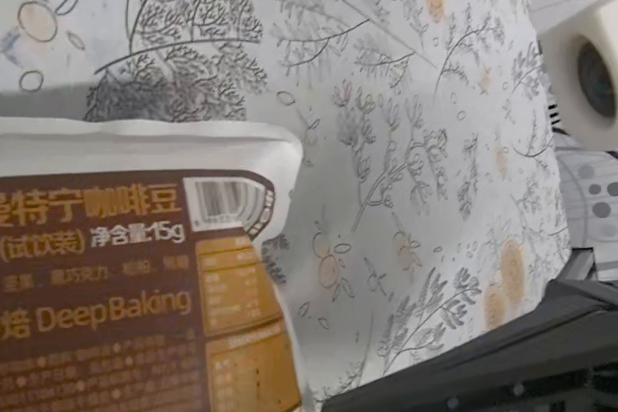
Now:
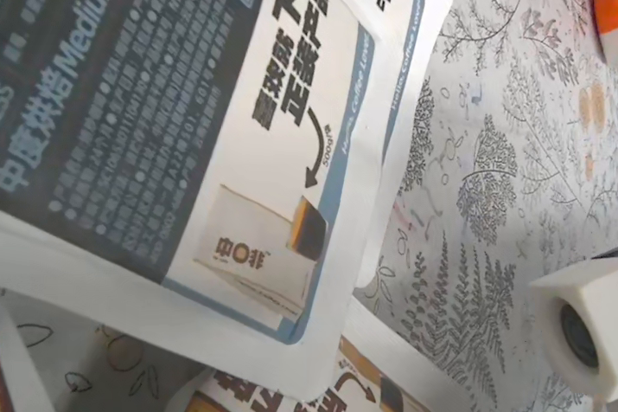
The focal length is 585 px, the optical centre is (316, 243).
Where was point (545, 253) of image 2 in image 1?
[356, 145]
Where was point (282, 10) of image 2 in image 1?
out of view
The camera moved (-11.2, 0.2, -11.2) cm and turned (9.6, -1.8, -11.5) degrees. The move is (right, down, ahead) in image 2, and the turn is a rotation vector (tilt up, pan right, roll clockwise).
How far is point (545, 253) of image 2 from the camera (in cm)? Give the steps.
In image 1: (356, 145)
Lens distortion: small, but non-square pixels can throw off triangulation
Depth ≈ 35.8 cm
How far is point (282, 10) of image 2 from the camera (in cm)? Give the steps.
In image 1: out of view, so can't triangulate
Depth ≈ 12.6 cm
